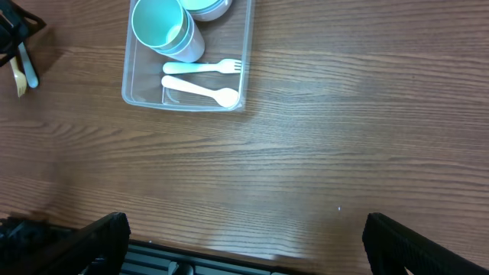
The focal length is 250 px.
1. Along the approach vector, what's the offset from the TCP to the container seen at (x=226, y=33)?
about 16.2 inches
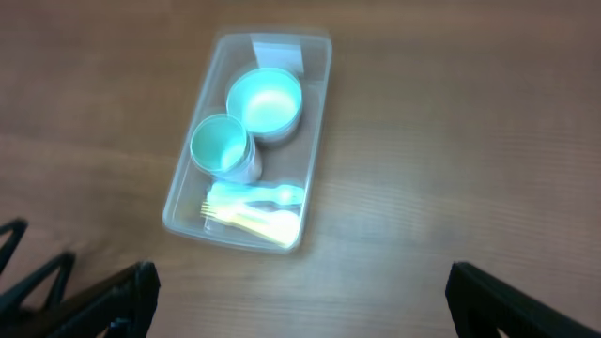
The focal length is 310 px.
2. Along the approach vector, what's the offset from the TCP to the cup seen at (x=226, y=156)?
about 13.5 inches
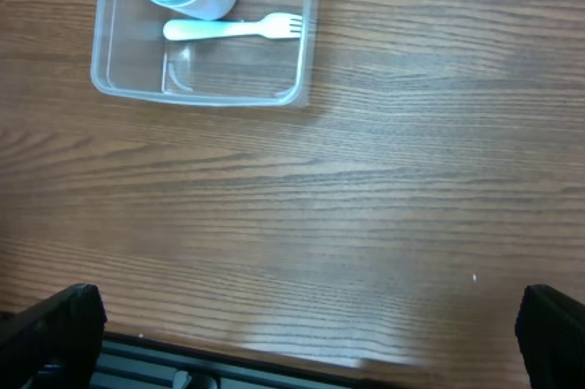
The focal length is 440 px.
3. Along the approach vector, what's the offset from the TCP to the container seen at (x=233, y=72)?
about 14.6 inches
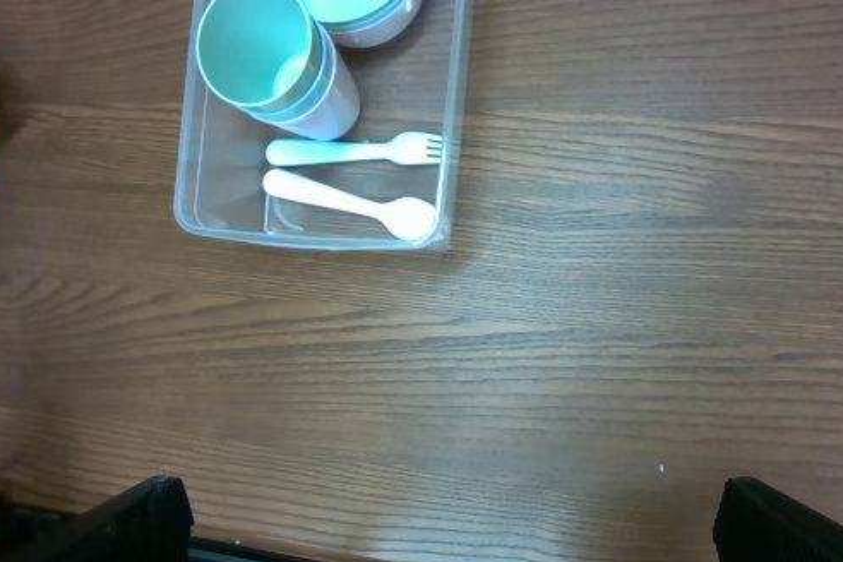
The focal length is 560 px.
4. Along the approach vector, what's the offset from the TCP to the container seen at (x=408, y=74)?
about 16.2 inches
